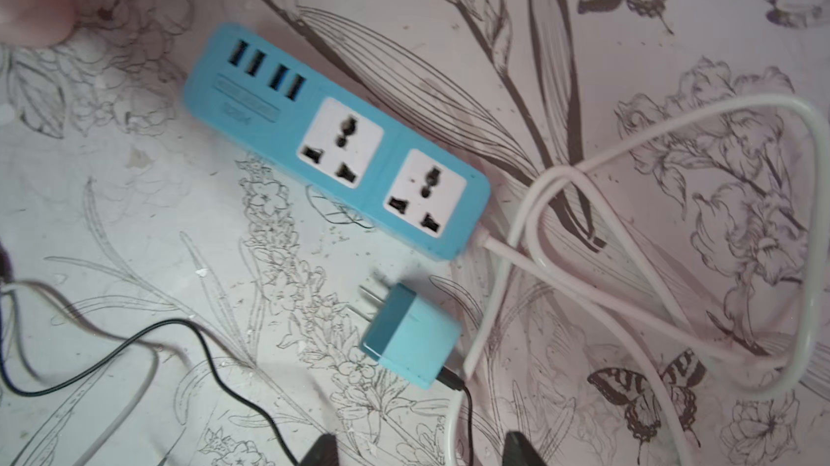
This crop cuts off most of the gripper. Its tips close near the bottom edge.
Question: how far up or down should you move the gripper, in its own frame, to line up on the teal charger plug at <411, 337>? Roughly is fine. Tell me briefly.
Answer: The gripper should go 1 inch down.

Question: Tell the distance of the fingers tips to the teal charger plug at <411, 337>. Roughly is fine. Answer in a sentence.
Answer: Measured from the fingertips, the teal charger plug at <411, 337> is 3 inches away.

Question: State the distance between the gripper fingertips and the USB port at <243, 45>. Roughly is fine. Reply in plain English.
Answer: Distance from the fingertips to the USB port at <243, 45>: 8 inches.

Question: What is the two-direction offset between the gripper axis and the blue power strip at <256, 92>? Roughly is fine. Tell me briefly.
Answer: Shift 3 inches left and 3 inches up.

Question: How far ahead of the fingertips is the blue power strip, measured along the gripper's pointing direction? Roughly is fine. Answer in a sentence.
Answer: The approach-axis offset between the TCP and the blue power strip is 5 inches.

